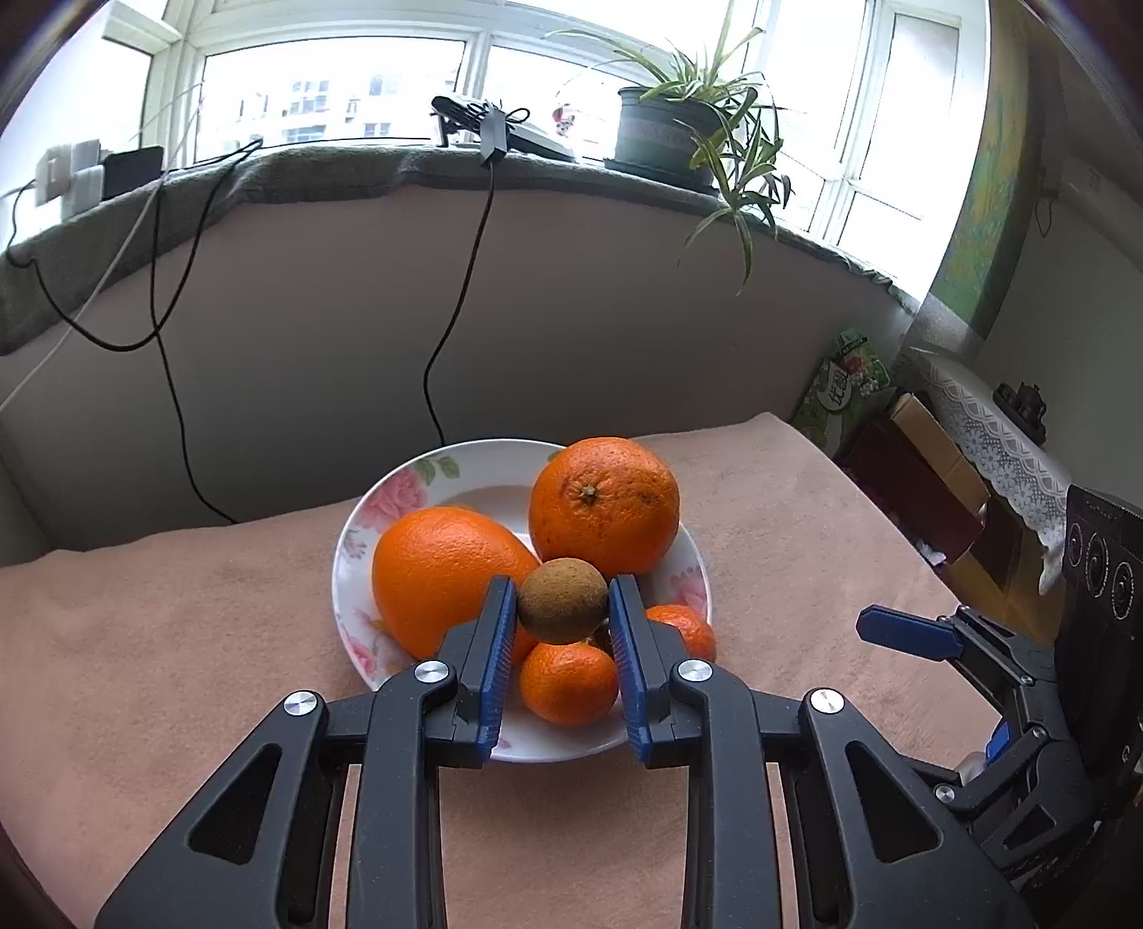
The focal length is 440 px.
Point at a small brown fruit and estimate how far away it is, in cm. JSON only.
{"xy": [561, 601], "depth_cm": 11.3}
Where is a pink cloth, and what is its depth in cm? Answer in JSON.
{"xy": [784, 543], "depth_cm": 28.4}
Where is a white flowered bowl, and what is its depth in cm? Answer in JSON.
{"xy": [490, 475], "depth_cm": 24.9}
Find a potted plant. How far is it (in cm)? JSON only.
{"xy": [664, 121], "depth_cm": 35.3}
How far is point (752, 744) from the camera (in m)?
0.057
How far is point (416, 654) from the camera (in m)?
0.153
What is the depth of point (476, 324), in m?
0.357
